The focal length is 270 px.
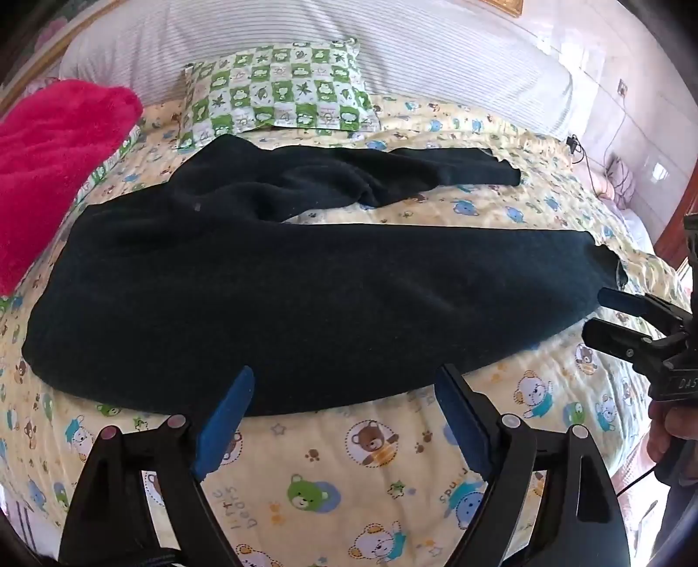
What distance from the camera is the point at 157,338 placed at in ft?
0.525

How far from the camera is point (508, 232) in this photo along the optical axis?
24.4cm

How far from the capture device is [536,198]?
34.3cm

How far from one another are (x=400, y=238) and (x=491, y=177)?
23.6 centimetres

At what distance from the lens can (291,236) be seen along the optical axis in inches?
8.63

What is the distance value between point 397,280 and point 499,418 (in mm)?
141

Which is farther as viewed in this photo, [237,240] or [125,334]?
[237,240]

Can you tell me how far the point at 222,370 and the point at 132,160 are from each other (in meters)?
0.489

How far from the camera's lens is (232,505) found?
110mm

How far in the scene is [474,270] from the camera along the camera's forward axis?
211 mm

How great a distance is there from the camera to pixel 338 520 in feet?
0.366

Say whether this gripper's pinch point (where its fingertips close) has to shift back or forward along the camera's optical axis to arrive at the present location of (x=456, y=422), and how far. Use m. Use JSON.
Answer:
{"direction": "back", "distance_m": 0.046}

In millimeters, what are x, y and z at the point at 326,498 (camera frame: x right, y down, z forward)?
(-10, 117, 120)

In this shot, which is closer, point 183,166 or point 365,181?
point 183,166

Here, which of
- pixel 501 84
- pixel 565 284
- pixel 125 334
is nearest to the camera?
pixel 125 334

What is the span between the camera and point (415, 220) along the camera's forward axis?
28.1 cm

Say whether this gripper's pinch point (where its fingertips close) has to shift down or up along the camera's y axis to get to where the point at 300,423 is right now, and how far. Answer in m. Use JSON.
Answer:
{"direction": "down", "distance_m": 0.045}

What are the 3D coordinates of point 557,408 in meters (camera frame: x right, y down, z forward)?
(0.162, 0.089, 0.143)

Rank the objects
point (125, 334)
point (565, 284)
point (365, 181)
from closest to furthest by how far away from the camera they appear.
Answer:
point (125, 334), point (565, 284), point (365, 181)

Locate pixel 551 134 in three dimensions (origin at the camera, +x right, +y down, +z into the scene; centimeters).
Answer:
(63.3, -47.7, 53.4)

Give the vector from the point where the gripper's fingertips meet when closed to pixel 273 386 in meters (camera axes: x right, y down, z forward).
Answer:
(-0.043, 0.023, 0.025)

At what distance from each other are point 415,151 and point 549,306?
28.6 cm

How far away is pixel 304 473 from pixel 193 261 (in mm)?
180

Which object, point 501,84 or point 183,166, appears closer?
point 183,166

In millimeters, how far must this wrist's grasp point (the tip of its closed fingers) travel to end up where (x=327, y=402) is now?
41

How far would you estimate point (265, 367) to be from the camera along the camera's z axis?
16.0 centimetres

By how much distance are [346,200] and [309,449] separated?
246mm
